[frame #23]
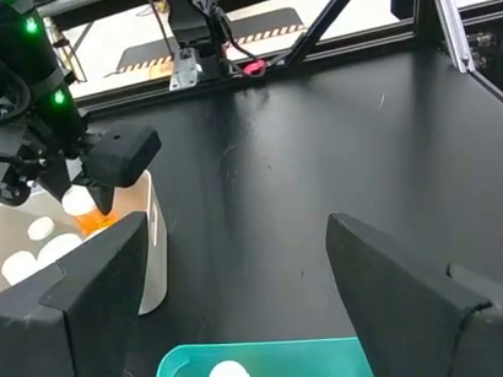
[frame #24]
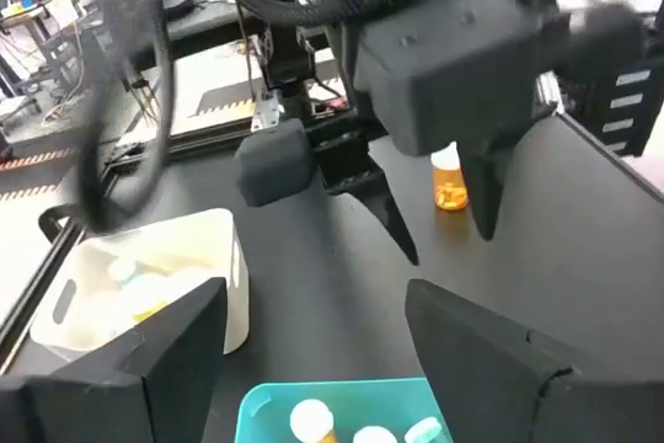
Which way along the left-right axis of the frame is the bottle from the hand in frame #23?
left
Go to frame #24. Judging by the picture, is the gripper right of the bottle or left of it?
left
